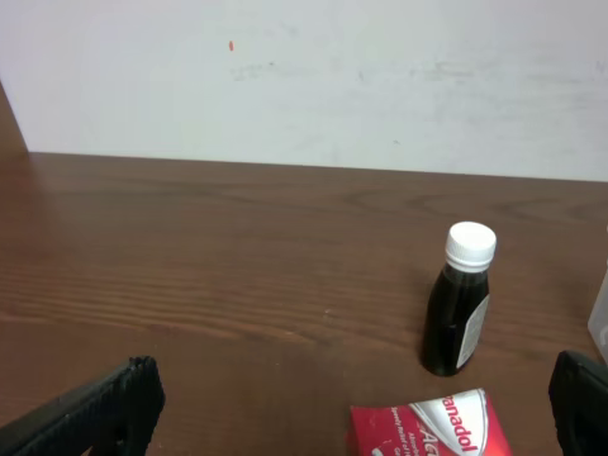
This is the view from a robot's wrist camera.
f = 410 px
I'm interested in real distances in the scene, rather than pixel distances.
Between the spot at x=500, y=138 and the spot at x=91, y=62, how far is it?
Estimated: 57.4cm.

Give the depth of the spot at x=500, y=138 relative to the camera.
53.6cm or so.

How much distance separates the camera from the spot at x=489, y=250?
It's about 24.3cm away.

